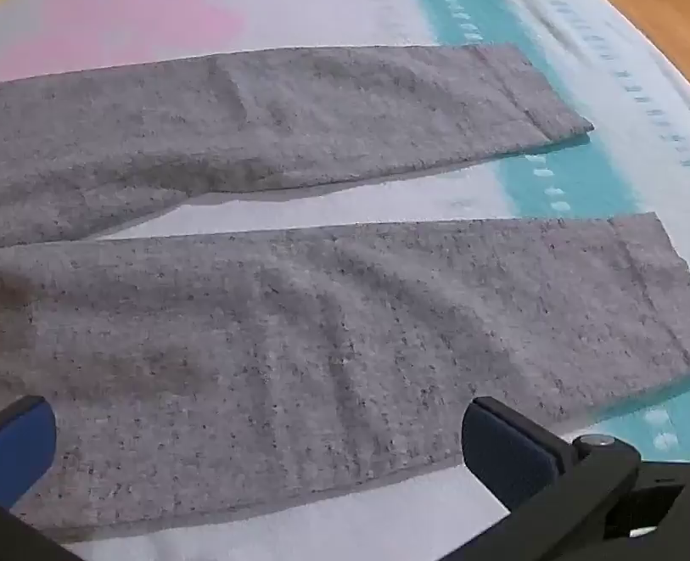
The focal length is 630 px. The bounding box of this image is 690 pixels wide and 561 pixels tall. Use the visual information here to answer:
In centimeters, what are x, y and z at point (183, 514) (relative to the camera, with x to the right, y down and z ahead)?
(-7.4, 11.3, 28.1)

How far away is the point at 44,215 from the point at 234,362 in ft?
0.53

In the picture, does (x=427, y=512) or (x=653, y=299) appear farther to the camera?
(x=653, y=299)

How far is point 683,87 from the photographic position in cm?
56.1

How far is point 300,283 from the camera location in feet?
1.20

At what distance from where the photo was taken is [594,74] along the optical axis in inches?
21.54

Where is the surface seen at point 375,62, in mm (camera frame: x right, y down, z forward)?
(28, -177, 496)

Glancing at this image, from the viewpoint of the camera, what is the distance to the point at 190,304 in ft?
1.15

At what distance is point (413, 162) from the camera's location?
0.44 metres

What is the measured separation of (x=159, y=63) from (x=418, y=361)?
32.2 cm

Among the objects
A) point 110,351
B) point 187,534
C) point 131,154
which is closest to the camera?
point 187,534

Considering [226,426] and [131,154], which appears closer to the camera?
[226,426]

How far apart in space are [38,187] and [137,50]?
0.582ft

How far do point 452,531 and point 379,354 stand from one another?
0.10 metres

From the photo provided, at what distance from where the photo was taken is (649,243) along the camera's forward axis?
1.346 feet

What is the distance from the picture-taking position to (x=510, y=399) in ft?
1.08

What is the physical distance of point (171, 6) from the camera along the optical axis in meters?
0.54

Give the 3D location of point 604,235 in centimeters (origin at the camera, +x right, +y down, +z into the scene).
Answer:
(18.1, -3.0, 41.2)

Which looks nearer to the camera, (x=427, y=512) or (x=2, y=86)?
(x=427, y=512)

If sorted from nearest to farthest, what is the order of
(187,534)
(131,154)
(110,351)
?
(187,534), (110,351), (131,154)

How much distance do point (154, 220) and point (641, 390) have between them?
1.031 feet

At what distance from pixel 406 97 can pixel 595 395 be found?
0.891 ft

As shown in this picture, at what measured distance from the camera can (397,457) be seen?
1.013ft
